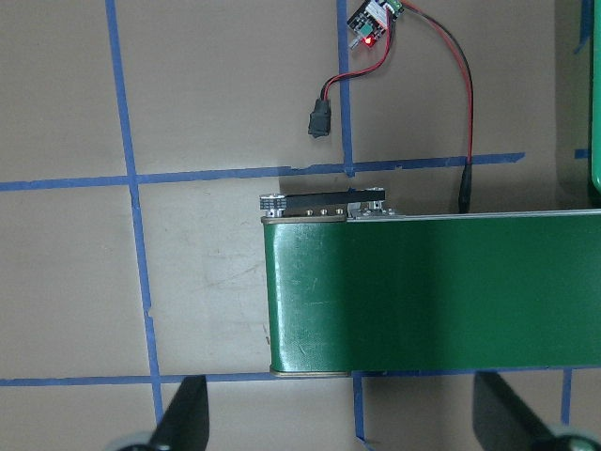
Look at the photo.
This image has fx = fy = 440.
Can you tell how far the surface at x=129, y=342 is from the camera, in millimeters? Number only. 516
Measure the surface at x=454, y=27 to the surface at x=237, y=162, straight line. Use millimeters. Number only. 264
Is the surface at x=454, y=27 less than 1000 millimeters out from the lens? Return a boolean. True
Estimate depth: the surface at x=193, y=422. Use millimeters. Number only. 129
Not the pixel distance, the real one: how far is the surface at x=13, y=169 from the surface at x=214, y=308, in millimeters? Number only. 274
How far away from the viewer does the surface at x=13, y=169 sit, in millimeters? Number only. 487
